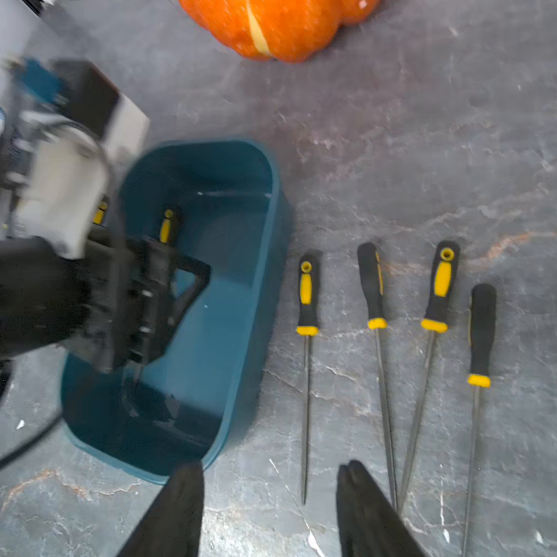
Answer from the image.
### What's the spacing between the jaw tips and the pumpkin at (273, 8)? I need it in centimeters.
Close to 31.5 centimeters.

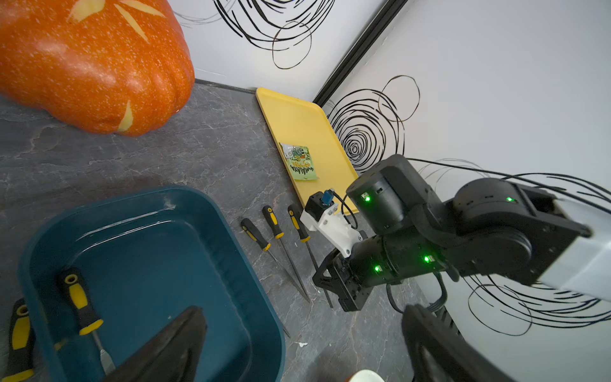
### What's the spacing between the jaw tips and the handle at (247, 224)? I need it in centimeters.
Close to 27.1 centimeters.

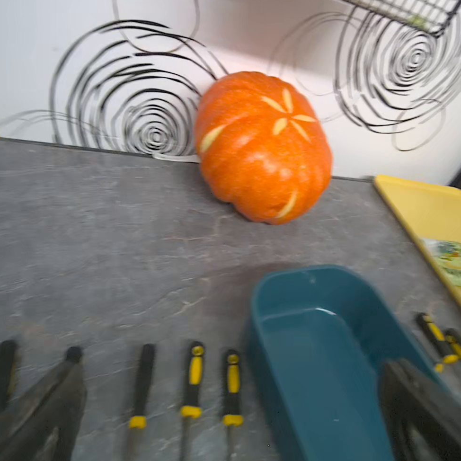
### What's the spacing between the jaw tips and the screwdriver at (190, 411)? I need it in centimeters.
Close to 21.7 centimeters.

